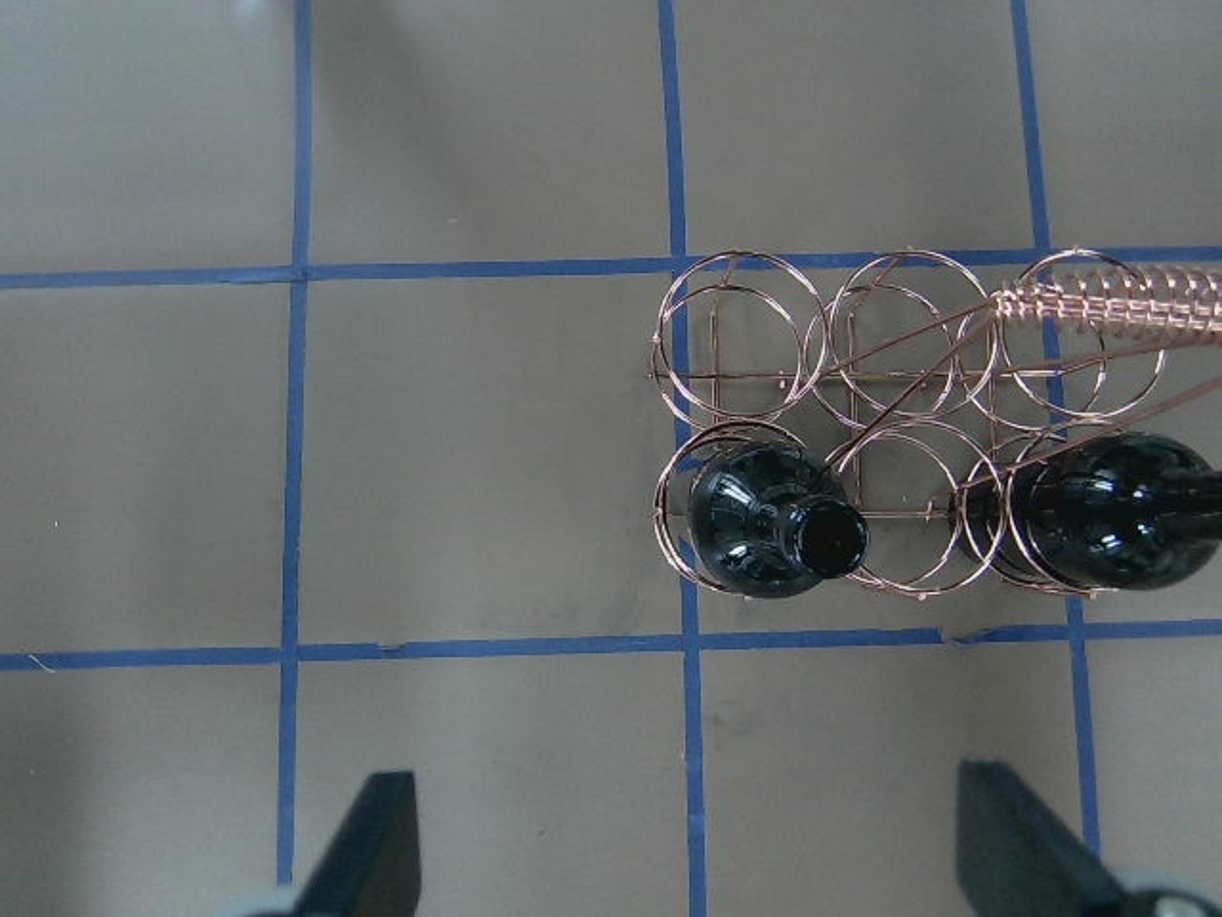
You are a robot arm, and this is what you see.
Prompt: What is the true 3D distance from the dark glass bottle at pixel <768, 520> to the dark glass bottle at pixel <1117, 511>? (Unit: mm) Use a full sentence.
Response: A straight line from the dark glass bottle at pixel <768, 520> to the dark glass bottle at pixel <1117, 511> would be 160 mm long.

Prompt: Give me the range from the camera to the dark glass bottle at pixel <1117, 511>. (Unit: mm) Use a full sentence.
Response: In camera coordinates, the dark glass bottle at pixel <1117, 511> has a depth of 385 mm.

